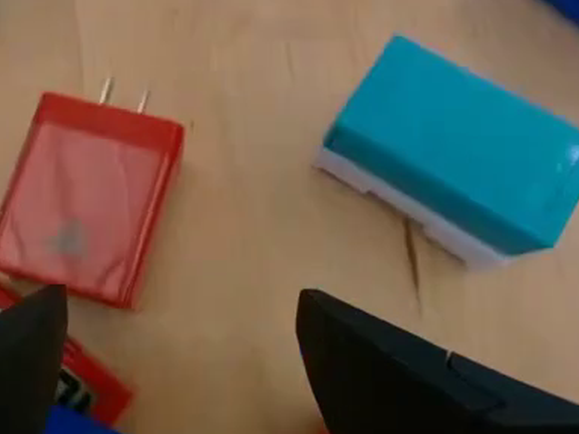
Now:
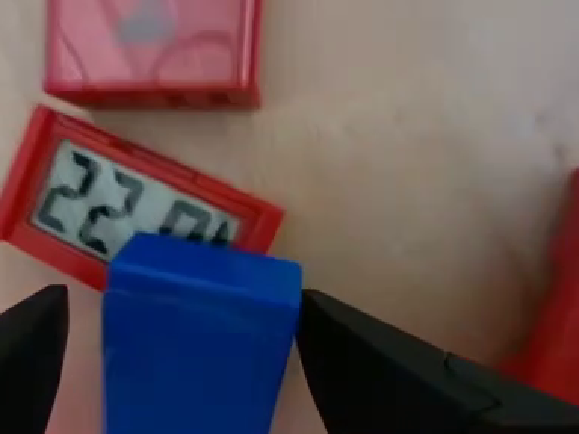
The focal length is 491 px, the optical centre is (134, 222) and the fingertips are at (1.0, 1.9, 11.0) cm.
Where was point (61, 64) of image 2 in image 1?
[1, 244]
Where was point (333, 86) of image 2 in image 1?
[187, 310]
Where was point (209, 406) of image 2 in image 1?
out of view
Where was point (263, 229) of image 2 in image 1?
[113, 404]
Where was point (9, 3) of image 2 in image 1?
out of view
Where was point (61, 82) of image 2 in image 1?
out of view
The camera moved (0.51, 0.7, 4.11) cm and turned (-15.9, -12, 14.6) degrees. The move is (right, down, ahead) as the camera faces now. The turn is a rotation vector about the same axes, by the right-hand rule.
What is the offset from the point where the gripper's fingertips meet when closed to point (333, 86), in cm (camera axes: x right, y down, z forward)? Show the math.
Match in image 1: (187, 310)
Lens distortion: small
Without the rotation = (187, 310) rotated by (15.9, 12, -14.6) degrees = (298, 144)
Shift in y = 144 - 86 = 58 px
Pixels from centre = 144 - 222 = -78 px
Depth = (focal length × move down - pixels from centre × move ahead) / shift = (491 × 0.7 - (-78) × 4.11) / 58 = (343.7 - (-320.58)) / 58 = 664.28 / 58 = 11.5 cm
Right of the camera = (x - centre x) × depth / focal length = (333 - 134) × 11.5 / 491 = 4.7 cm
Down from the camera = (y - centre y) × depth / focal length = (86 - 222) × 11.5 / 491 = -3.2 cm
Offset = (right, down, depth) - fingertips = (4.7, -3.2, 11.5) - (1.0, 1.9, 11.0) = (3.7, -5.1, 0.5) cm
Between the fingers? no
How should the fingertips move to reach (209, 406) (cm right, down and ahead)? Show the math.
Match in image 1: out of view, so can't triangulate
Depth ≈ 9.7 cm
Right of the camera = (x - centre x) × depth / focal length = (209 - 134) × 9.7 / 491 = 1.5 cm
Down from the camera = (y - centre y) × depth / focal length = (406 - 222) × 9.7 / 491 = 3.6 cm
Offset = (right, down, depth) - fingertips = (1.5, 3.6, 9.7) - (1.0, 1.9, 11.0) = (0.5, 1.7, -1.3) cm
Between the fingers? maybe
